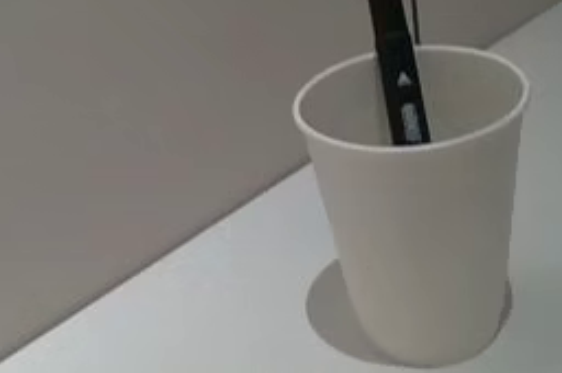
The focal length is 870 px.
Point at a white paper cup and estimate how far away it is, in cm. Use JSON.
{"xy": [420, 211], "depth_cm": 30.9}
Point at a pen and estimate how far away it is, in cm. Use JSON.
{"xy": [407, 112], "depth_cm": 34.9}
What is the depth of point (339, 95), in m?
0.358
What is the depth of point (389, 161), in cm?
29.7
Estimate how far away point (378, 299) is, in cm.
35.0
